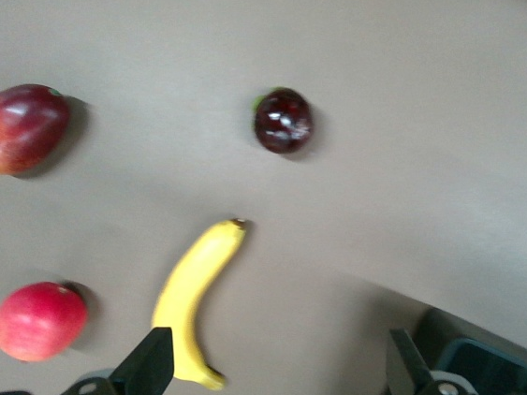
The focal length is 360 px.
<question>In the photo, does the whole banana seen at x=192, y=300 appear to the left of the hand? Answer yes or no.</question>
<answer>yes</answer>
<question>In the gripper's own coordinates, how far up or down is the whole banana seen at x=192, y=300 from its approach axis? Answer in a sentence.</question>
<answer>For the arm to point straight at the whole banana seen at x=192, y=300, its up/down shift in the tool frame is 4.8 centimetres down.</answer>
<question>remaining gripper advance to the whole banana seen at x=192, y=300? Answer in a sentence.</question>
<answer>Along the gripper's pointing direction, the whole banana seen at x=192, y=300 lies ahead of the fingertips by 20.2 centimetres.</answer>
